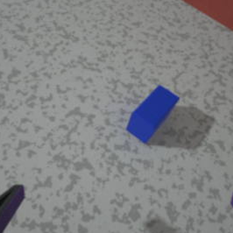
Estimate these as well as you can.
The block at (152, 113), left or right of the fingertips, and how much?
Right: 1.0 in

gripper cam: up or down to line up with the block at (152, 113)?
Up

Moving forward 7 in along where it's aimed, does the hand stay short of the block at (152, 113)? Yes or no?
No

